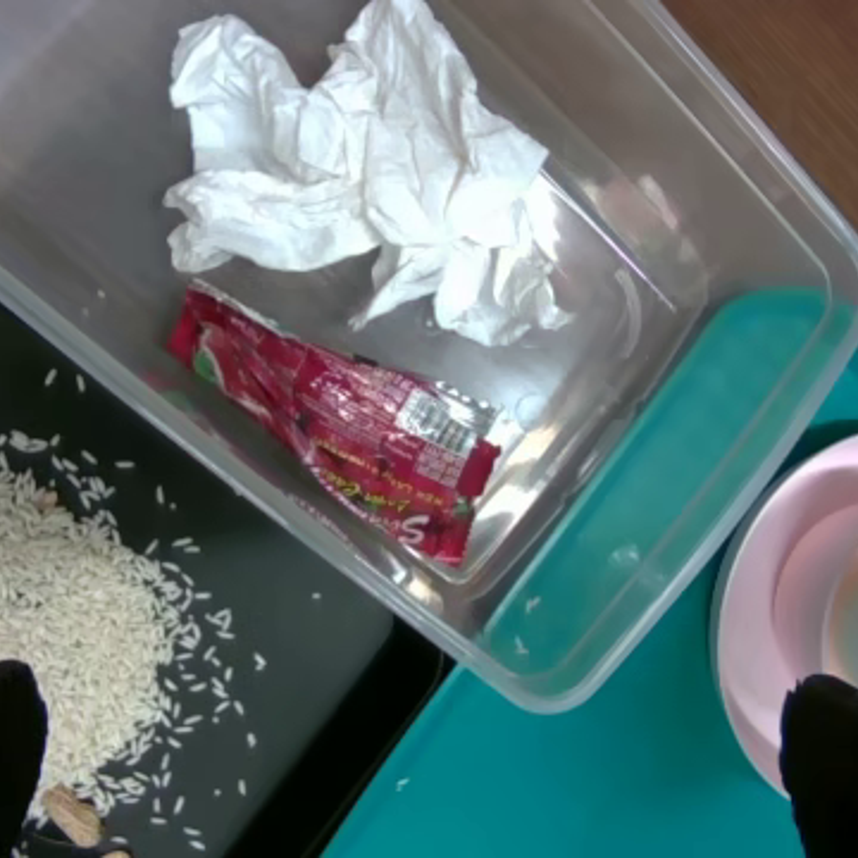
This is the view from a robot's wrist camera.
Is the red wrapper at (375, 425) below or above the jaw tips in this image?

above

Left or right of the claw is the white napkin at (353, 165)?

left

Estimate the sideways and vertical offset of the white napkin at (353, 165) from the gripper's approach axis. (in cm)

left: 2.2 and up: 3.8

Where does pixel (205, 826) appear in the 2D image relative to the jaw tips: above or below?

below

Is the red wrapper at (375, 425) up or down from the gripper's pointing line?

down

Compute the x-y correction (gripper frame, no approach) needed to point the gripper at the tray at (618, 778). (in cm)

right: 9.3 and down: 22.7

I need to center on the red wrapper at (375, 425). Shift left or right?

left

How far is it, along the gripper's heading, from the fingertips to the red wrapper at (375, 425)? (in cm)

20.3

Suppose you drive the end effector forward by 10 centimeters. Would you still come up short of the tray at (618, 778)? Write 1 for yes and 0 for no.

1

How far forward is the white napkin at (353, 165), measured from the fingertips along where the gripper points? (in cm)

20.4

